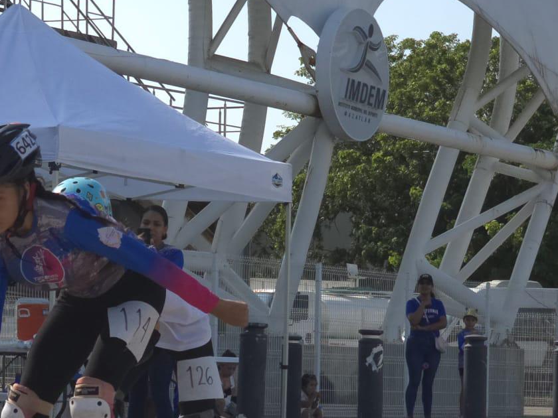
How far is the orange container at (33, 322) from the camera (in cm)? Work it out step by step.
Edge pixels: (30, 299), (30, 341)
Real span ≈ 32.8 cm
Span in the image = 341 - 299 = 42 px
Focal length ≈ 1430 px
Distance = focal length * real span / span in the image = 1430 * 32.8 / 42 = 1116.8 cm
